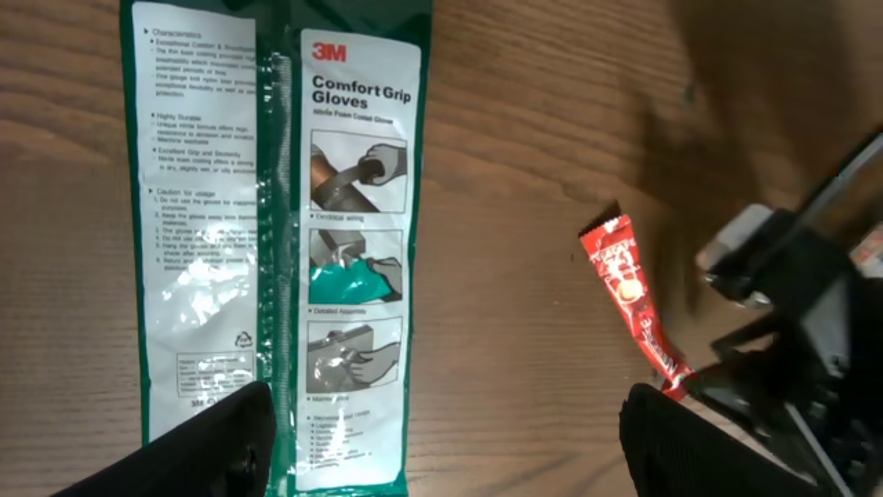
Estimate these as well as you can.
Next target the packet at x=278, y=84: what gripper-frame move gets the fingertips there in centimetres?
8 left, then 5 up, then 15 forward
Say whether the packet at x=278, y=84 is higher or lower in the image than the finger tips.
higher
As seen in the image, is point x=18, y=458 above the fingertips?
no
